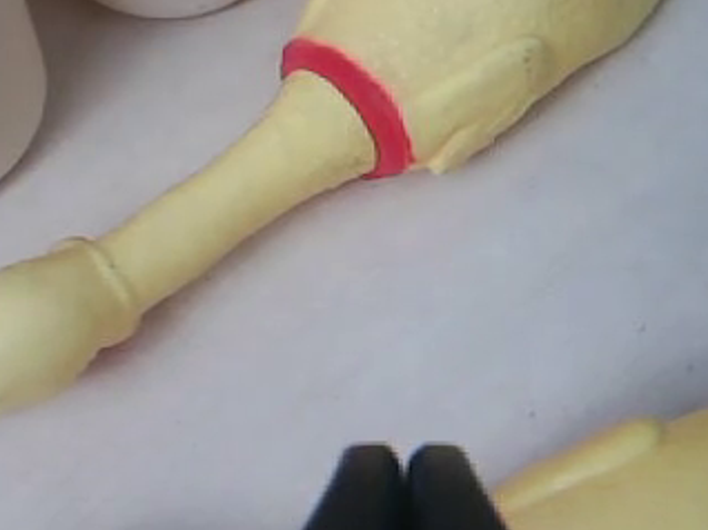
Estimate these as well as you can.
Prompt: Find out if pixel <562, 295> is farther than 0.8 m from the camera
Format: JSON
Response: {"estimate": false}

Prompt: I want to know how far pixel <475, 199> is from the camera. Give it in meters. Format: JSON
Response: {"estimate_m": 0.367}

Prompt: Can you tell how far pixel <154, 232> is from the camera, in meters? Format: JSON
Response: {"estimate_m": 0.316}

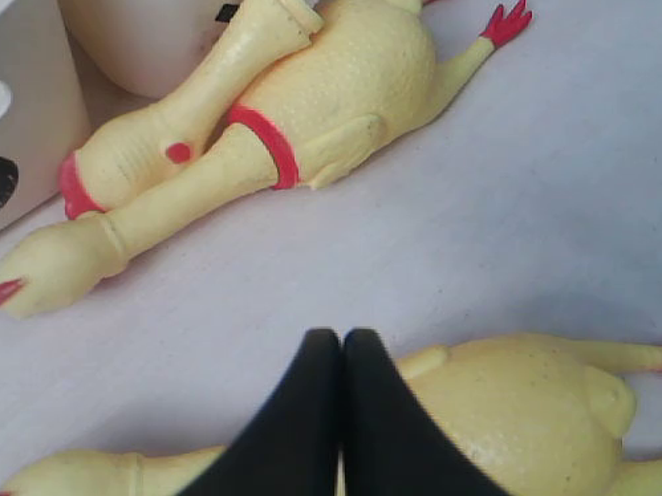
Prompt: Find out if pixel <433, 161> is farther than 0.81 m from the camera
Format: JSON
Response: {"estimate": false}

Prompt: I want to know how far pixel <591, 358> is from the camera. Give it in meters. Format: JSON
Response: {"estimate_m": 0.333}

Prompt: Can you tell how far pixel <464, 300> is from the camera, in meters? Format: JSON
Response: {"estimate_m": 0.361}

